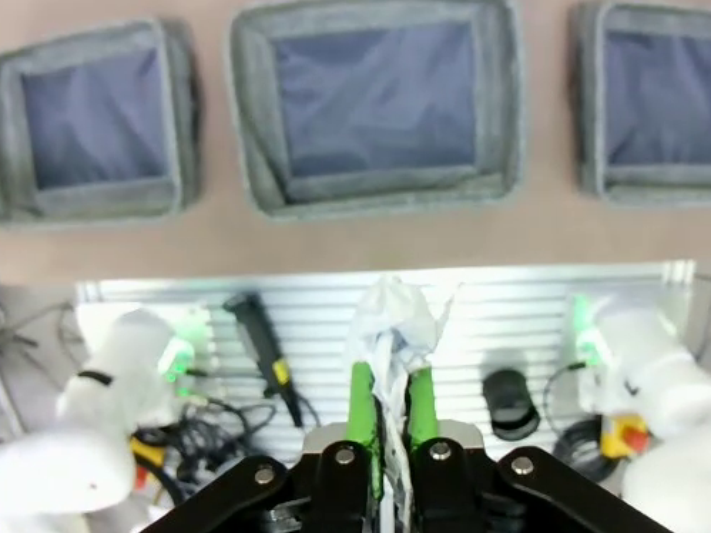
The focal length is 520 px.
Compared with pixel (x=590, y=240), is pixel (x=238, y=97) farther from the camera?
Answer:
no
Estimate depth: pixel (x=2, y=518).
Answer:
roughly 46.2 centimeters
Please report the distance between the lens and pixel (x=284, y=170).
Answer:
roughly 58.0 centimeters
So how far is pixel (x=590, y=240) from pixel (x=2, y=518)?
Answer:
roughly 79.1 centimeters
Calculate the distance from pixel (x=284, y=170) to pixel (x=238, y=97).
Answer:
roughly 11.1 centimeters
